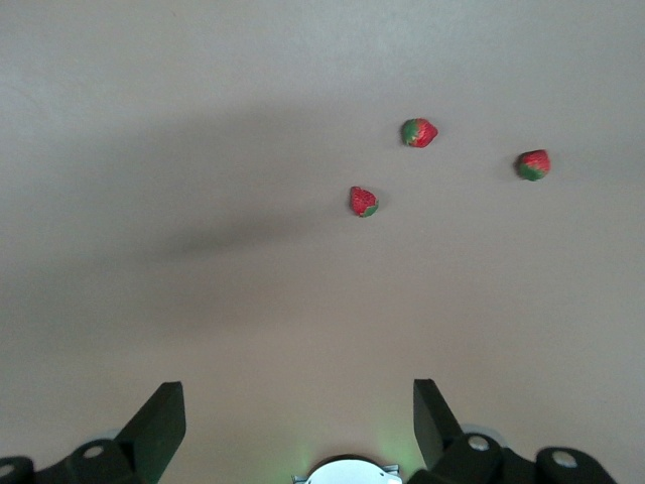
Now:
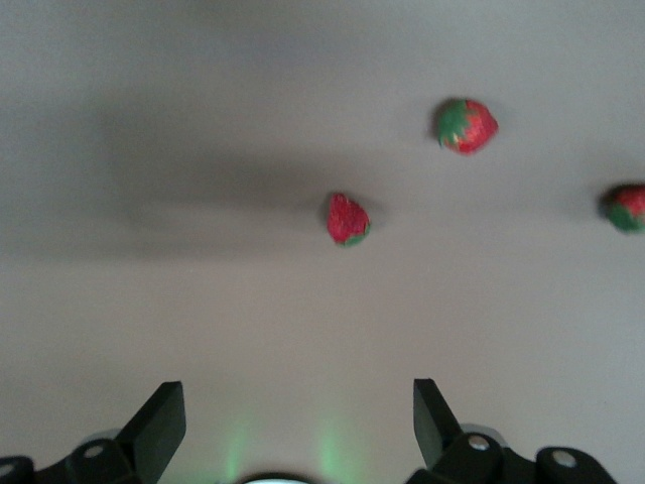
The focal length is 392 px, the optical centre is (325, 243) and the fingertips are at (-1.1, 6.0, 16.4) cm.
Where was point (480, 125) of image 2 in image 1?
[425, 128]
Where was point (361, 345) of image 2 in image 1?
[390, 305]
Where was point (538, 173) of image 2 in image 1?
[471, 154]
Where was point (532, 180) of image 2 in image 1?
[468, 159]
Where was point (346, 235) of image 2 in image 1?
[363, 208]
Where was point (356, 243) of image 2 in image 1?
[371, 214]
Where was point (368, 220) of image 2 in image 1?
[375, 198]
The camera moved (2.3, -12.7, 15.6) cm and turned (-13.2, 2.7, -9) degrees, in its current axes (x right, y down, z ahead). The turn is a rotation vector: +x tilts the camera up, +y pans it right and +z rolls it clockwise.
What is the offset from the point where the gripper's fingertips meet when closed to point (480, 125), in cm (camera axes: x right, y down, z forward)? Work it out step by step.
Same point in image 1: (425, 128)
Lens distortion: small
Without the rotation = (425, 128) rotated by (13.2, -2.7, 9) degrees = (440, 41)
Shift in y = 41 − 125 = -84 px
Pixels from centre = 41 − 243 = -202 px
Depth = (focal length × move down − pixels from centre × move ahead) ÷ shift = (392 × (-12.7) − (-202) × 15.6) ÷ (-84) = (-4978.4 − (-3151.2)) ÷ (-84) = -1827.2 ÷ (-84) = 21.8 cm
Right of the camera = (x − centre x) × depth ÷ focal length = (480 − 325) × 21.8 ÷ 392 = 8.6 cm
Down from the camera = (y − centre y) × depth ÷ focal length = (125 − 243) × 21.8 ÷ 392 = -6.6 cm
Offset = (right, down, depth) − fingertips = (8.6, -6.6, 21.8) − (-1.1, 6.0, 16.4) = (9.7, -12.6, 5.4) cm
If I closed now, would that point be between the fingertips? no
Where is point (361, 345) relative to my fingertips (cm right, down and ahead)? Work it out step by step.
Same point in image 1: (390, 305)
Lens distortion: small
Without the rotation = (390, 305) rotated by (13.2, -2.7, 9) degrees = (367, 222)
Shift in y = 222 − 345 = -123 px
Pixels from centre = 222 − 243 = -21 px
Depth = (focal length × move down − pixels from centre × move ahead) ÷ shift = (392 × (-12.7) − (-21) × 15.6) ÷ (-123) = (-4978.4 − (-327.6)) ÷ (-123) = -4650.8 ÷ (-123) = 37.8 cm
Right of the camera = (x − centre x) × depth ÷ focal length = (361 − 325) × 37.8 ÷ 392 = 3.5 cm
Down from the camera = (y − centre y) × depth ÷ focal length = (345 − 243) × 37.8 ÷ 392 = 9.8 cm
Offset = (right, down, depth) − fingertips = (3.5, 9.8, 37.8) − (-1.1, 6.0, 16.4) = (4.6, 3.8, 21.4) cm
If I closed now, would that point be between the fingertips? no
